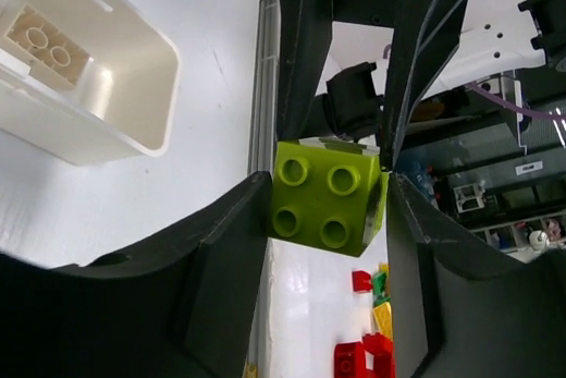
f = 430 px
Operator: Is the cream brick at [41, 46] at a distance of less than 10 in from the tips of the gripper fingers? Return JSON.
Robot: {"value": true}
